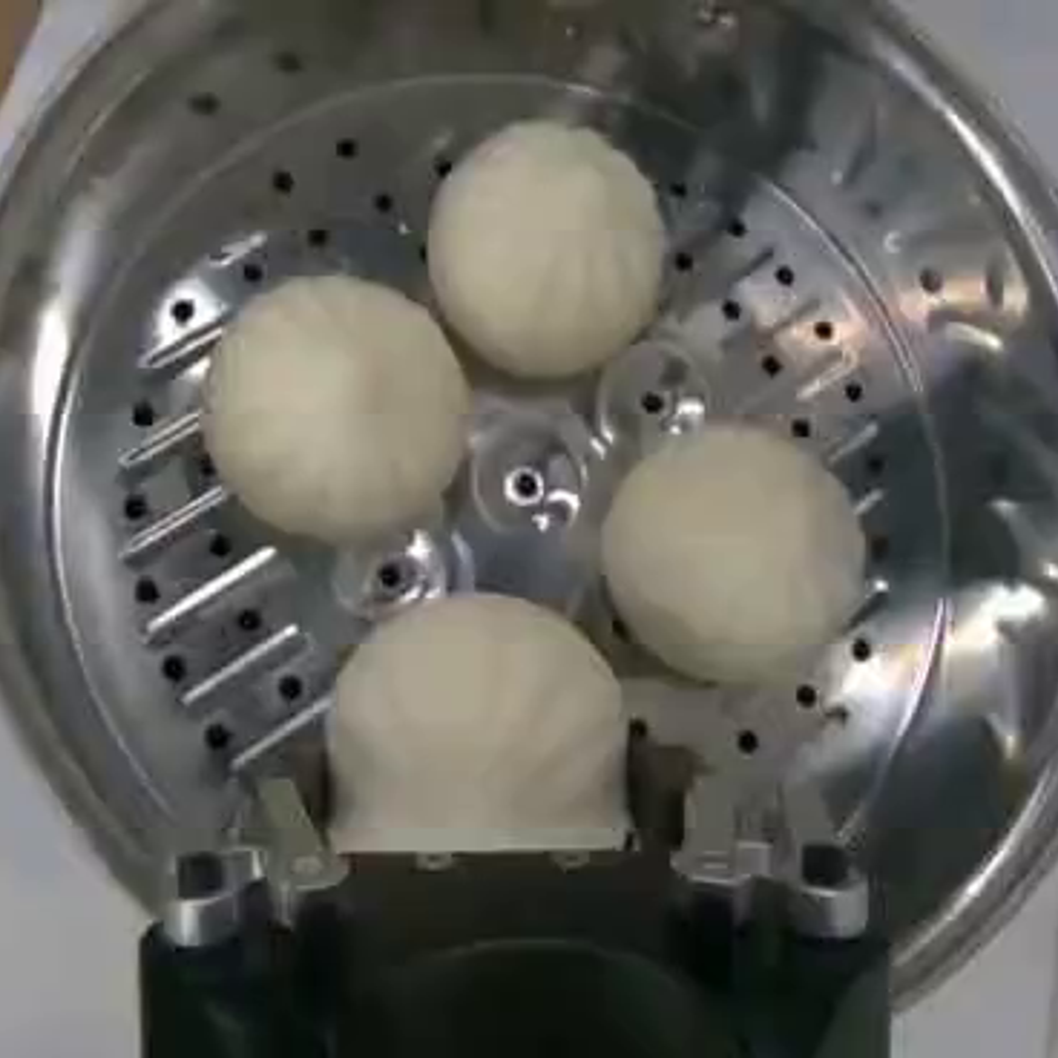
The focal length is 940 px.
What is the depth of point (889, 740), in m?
0.275
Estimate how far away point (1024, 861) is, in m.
0.207
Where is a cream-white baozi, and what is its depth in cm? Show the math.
Pixel: (334, 383)
Opposite edges: (323, 538), (350, 278)
Size in the image = √((350 - 323)² + (538 - 278)²) = 261 px
Physical size ≈ 7.0 cm
Distance from the camera = focal length × physical size / size in the image = 940 × 7.0 / 261 = 25.2 cm
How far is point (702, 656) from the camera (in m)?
0.256
